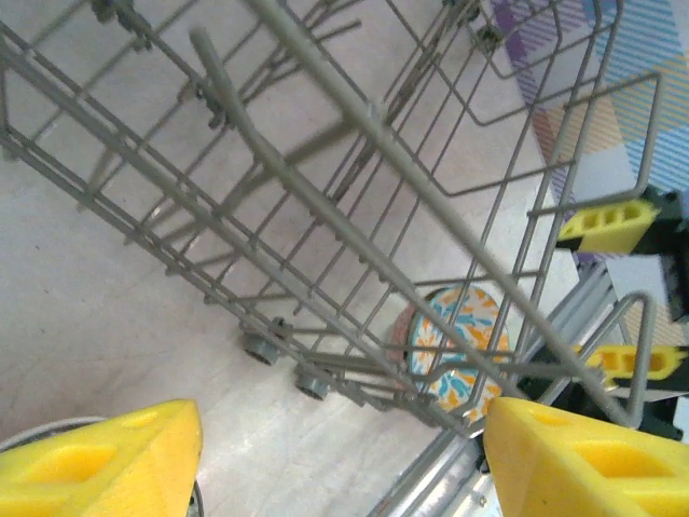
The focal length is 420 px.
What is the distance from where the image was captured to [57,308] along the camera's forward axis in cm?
24.8

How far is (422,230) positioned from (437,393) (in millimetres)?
162

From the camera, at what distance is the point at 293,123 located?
14.34 inches

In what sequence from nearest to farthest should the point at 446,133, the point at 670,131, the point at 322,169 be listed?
the point at 322,169 < the point at 446,133 < the point at 670,131

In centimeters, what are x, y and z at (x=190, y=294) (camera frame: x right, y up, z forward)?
(-10.8, -2.5, 29.5)

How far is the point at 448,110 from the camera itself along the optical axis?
494mm

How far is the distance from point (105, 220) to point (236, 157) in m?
0.107

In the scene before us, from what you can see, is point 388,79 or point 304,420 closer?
point 304,420

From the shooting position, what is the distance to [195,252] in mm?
301

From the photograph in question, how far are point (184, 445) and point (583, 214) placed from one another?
306 mm

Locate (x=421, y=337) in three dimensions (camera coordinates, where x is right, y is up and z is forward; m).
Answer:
(0.068, -0.070, 0.379)

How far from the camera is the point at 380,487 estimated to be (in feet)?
1.217

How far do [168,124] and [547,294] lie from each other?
1.663 ft

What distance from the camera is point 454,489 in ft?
1.387

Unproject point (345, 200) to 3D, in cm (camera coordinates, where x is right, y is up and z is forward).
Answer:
(0.1, 5.3, 38.8)

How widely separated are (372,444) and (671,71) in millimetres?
581

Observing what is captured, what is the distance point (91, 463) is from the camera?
7.0 cm

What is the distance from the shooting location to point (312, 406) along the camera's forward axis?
34.1 cm

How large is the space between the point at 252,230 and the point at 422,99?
0.261 metres

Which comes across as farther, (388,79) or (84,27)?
(388,79)

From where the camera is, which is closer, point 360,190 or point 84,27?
point 84,27

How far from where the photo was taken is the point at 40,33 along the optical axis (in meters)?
0.260

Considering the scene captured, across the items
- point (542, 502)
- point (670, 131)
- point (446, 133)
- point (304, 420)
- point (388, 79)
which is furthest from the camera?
point (670, 131)
